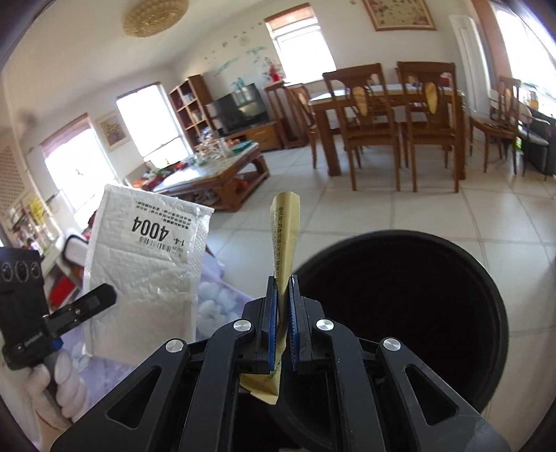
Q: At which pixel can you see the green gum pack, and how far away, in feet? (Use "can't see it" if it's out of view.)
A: can't see it
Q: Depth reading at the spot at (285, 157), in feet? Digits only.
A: 9.6
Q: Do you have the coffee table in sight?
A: Yes
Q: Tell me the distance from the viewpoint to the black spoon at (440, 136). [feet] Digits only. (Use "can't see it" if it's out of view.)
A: can't see it
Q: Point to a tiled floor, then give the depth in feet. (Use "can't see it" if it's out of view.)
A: (382, 208), 4.7 feet
